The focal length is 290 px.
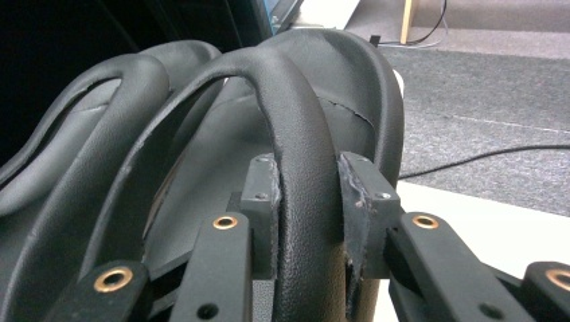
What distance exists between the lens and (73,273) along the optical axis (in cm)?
10.6

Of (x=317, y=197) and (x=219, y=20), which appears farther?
(x=219, y=20)

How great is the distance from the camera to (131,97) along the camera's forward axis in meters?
0.143

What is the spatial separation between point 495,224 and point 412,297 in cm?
29.2

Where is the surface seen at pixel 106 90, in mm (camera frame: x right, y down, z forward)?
(-105, -41, 171)

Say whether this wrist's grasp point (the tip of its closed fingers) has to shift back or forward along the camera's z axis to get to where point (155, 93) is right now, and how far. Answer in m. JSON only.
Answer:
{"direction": "forward", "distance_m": 0.048}

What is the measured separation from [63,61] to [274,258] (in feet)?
4.397

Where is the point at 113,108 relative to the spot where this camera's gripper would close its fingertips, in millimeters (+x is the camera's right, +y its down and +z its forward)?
(-88, -31, 23)

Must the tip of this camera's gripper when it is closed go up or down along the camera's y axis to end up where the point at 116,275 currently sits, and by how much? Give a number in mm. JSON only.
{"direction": "down", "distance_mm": 16}

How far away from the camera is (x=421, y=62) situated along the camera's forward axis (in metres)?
1.306

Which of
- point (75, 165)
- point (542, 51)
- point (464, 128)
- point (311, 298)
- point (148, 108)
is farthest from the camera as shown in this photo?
point (542, 51)

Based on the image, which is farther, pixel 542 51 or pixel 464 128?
pixel 542 51

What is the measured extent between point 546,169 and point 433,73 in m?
0.559

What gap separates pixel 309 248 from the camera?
80mm

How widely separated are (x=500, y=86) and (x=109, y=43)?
5.275 ft

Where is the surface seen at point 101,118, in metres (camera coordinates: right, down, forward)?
(-0.083, -0.019, 0.132)

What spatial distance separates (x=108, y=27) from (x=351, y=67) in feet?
4.570

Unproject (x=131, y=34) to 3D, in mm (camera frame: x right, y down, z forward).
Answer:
(-702, -581, 1330)

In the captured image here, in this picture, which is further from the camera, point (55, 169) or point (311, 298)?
point (55, 169)

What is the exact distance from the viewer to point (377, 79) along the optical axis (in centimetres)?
15.1

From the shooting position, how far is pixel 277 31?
146.4 cm

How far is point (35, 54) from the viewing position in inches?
38.85

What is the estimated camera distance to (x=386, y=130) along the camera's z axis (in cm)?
12.7

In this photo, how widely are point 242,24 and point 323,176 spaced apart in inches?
54.88

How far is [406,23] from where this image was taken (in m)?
1.322

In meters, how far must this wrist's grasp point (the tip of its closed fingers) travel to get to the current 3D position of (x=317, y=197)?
0.027

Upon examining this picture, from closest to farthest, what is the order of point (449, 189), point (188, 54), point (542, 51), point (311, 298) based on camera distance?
point (311, 298) → point (188, 54) → point (449, 189) → point (542, 51)
